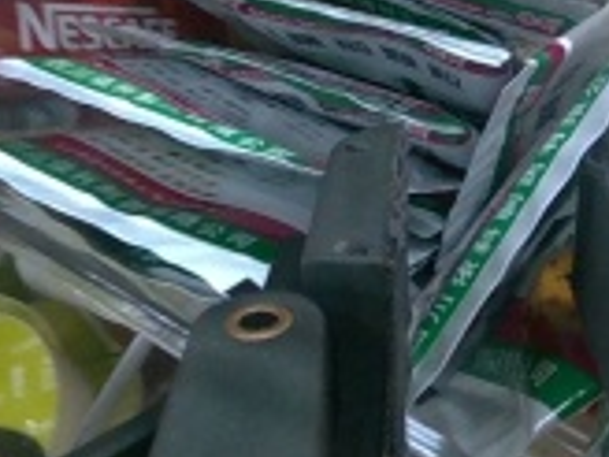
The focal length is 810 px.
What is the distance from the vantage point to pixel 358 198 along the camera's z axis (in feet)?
0.273

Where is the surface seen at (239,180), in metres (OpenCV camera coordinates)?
(-0.009, -0.007, 0.121)

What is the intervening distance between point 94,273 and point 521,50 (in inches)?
2.77

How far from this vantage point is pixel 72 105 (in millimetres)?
135

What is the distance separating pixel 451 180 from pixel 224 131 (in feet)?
0.110

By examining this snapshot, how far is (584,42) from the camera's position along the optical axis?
0.120m

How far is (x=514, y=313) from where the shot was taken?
104 millimetres

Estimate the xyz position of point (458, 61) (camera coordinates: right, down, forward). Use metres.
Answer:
(0.024, -0.026, 0.122)

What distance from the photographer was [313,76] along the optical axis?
13.3 cm

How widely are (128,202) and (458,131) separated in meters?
0.050

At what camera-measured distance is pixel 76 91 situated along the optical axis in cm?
13.1

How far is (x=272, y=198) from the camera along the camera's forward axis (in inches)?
4.41

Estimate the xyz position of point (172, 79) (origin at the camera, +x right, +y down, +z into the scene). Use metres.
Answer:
(-0.021, -0.024, 0.132)

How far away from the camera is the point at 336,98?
12.7 cm

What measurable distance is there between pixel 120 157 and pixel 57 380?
10.7 cm

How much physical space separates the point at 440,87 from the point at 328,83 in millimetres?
19

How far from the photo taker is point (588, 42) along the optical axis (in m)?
0.120

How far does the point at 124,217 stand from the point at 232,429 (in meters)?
0.066
